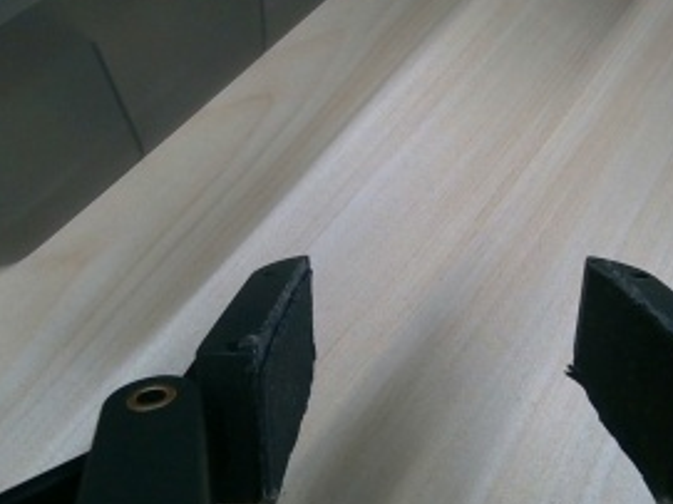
So which is further, the surface at <197, 405> or the surface at <550, 142>?
the surface at <550, 142>

So which is further, the surface at <170, 68> or the surface at <326, 103>?
the surface at <326, 103>

Now find how far the surface at <356, 224> is from the surface at <338, 147>. (Unit: centimeters)
3.0 cm

Let me know the depth of the surface at <356, 224>. (Unit: centimeters)
17.4 cm

Can you tell how far the surface at <560, 269> is from the camera, in centimeters?
16.8 cm

Is the surface at <338, 147> less than 10 cm away from where the picture was taken? (yes/no)
no

Calculate the distance from the surface at <170, 68> to the surface at <326, 103>. (Unit: centimeters)
5.4 cm

